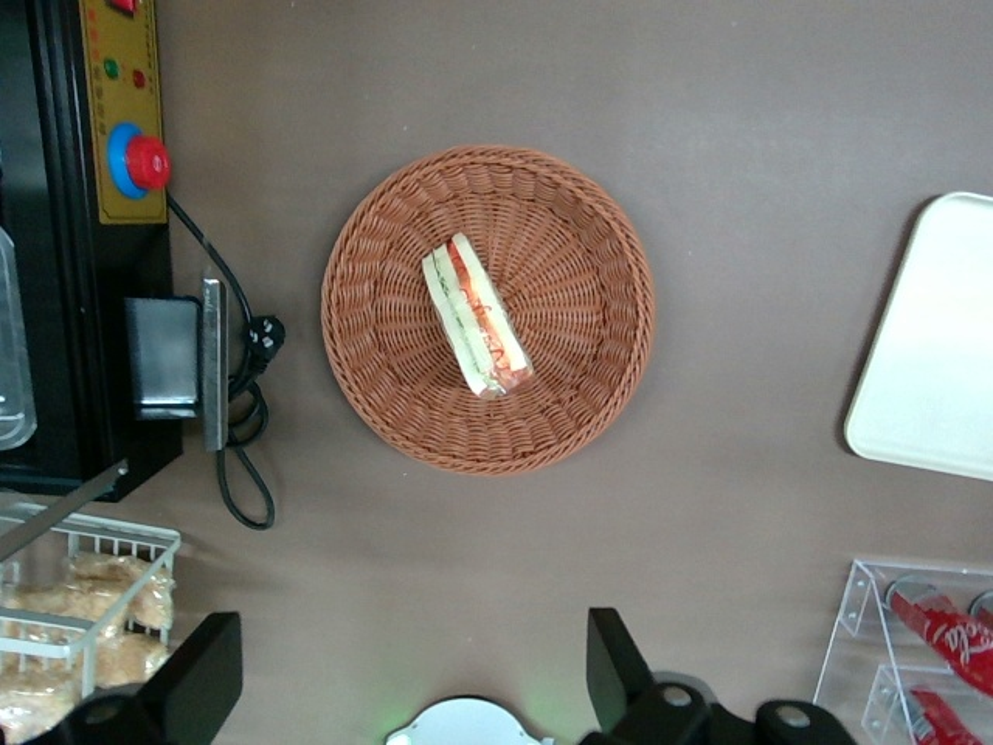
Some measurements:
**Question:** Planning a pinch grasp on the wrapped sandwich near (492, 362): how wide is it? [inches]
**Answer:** 2.1 in, roughly.

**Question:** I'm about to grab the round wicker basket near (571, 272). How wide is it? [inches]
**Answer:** The round wicker basket near (571, 272): about 11.5 in.

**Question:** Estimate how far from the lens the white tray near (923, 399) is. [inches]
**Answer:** It's roughly 23.7 in from the lens.

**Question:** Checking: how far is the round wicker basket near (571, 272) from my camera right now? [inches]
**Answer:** Approximately 22.0 in.

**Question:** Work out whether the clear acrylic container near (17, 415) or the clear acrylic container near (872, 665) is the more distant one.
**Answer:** Farther: the clear acrylic container near (872, 665)

